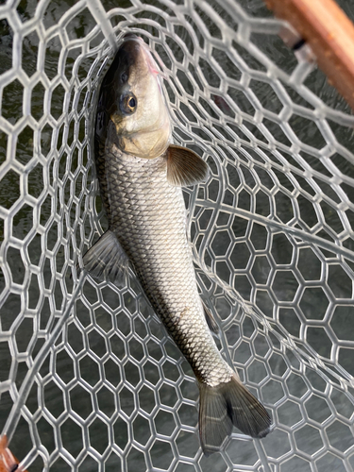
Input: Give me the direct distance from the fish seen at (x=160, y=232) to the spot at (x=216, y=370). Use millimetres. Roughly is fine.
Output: 149 mm
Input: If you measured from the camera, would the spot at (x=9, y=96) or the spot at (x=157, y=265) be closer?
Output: the spot at (x=157, y=265)
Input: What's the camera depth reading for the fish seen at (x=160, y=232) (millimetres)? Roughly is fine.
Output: 535 mm
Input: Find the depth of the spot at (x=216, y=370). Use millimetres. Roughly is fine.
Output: 574 mm
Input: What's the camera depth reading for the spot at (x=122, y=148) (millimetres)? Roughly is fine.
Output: 509 mm
